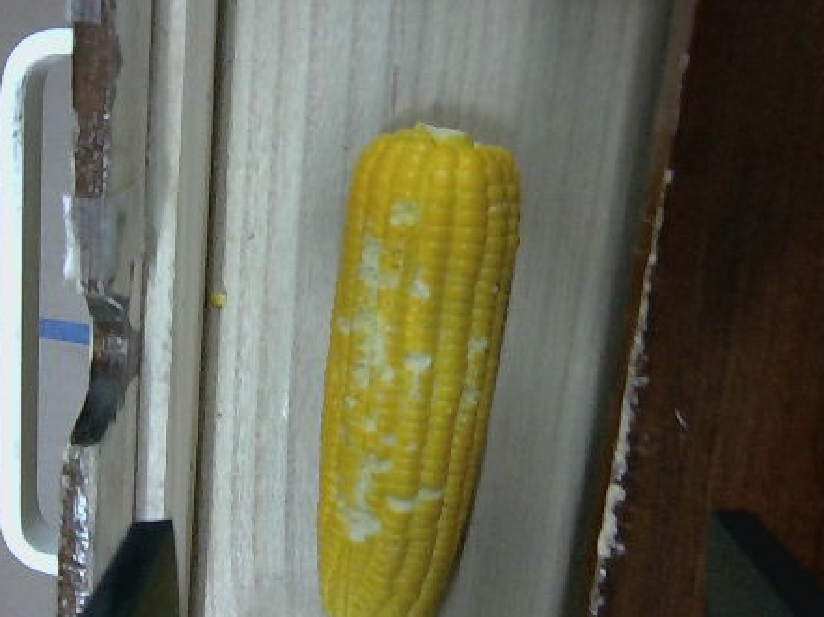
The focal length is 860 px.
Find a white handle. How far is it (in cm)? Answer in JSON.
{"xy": [28, 534], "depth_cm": 26.9}
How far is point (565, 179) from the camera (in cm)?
27.6
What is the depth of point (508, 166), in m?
0.240
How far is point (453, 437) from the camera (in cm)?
24.3
